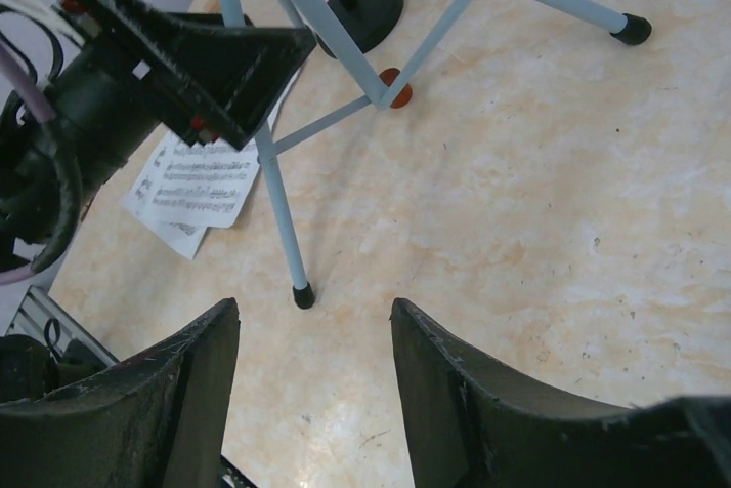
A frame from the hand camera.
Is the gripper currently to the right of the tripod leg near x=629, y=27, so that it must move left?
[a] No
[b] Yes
[a]
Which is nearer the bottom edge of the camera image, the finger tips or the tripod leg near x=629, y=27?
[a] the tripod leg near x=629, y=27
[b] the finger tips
[b]
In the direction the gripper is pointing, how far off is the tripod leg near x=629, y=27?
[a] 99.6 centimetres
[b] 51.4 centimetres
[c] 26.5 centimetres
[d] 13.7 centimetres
[c]
